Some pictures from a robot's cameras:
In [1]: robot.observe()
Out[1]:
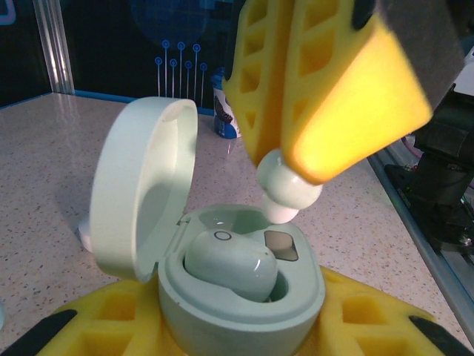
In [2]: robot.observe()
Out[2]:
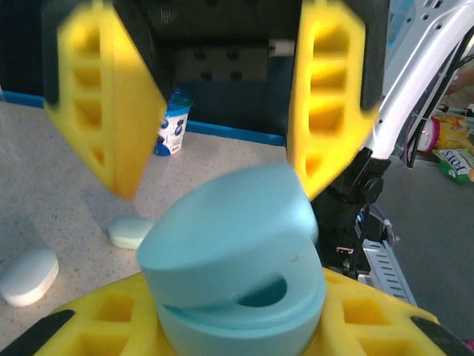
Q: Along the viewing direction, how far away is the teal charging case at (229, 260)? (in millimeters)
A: From the lens, the teal charging case at (229, 260) is about 54 millimetres away.
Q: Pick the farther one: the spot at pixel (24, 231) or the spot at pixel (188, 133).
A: Comparing how far the spot at pixel (24, 231) and the spot at pixel (188, 133) are from the camera, the farther is the spot at pixel (188, 133).
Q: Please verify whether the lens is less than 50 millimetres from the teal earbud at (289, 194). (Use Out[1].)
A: nope
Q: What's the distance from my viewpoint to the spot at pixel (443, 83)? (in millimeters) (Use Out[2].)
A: Seen from the camera, the spot at pixel (443, 83) lies at a depth of 601 millimetres.
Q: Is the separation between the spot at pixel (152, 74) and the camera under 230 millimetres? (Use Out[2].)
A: yep
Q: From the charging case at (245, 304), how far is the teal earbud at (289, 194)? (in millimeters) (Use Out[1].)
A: Measured point to point, the charging case at (245, 304) and the teal earbud at (289, 194) are 31 millimetres apart.
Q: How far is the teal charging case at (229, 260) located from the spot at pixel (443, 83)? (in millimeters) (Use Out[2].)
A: A straight line from the teal charging case at (229, 260) to the spot at pixel (443, 83) would be 732 millimetres long.
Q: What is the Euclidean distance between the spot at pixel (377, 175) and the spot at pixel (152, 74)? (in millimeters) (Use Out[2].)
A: A straight line from the spot at pixel (377, 175) to the spot at pixel (152, 74) would be 333 millimetres long.
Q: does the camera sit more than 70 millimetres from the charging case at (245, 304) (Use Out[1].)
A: nope
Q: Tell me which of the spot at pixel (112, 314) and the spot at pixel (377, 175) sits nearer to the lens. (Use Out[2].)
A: Between the spot at pixel (112, 314) and the spot at pixel (377, 175), the lens is nearest to the spot at pixel (112, 314).
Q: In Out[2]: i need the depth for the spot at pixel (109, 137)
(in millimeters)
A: The camera is separated from the spot at pixel (109, 137) by 96 millimetres.
